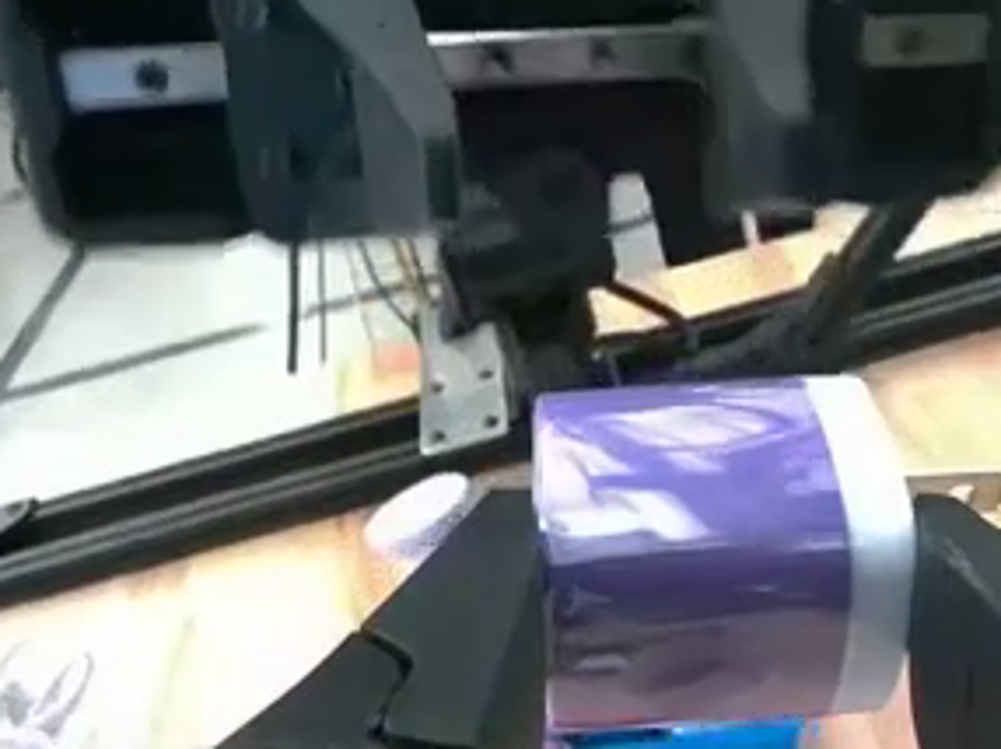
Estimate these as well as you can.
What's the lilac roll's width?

About 3.0 cm

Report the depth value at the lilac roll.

About 9.0 cm

